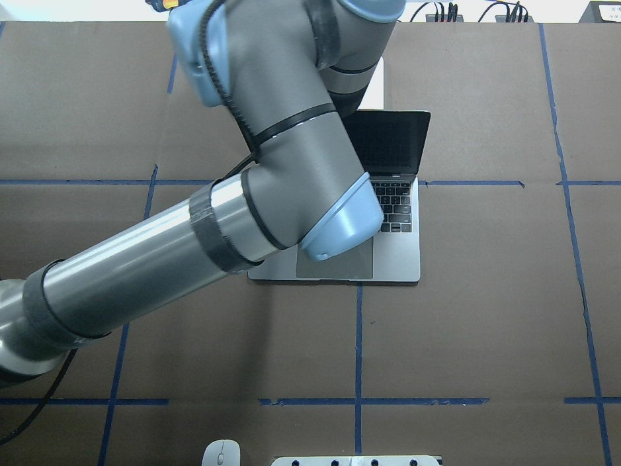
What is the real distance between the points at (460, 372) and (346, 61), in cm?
55.1
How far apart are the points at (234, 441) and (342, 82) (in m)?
0.57
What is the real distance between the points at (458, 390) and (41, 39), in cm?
113.9
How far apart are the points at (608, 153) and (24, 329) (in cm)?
97.1
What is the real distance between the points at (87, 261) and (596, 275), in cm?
78.4
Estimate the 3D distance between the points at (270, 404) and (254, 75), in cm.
57.7
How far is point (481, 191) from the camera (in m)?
0.89
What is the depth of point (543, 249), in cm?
85.4
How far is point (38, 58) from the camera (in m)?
1.00
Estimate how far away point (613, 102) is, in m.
0.97
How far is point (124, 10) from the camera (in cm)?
119.2
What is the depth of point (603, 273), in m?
0.83
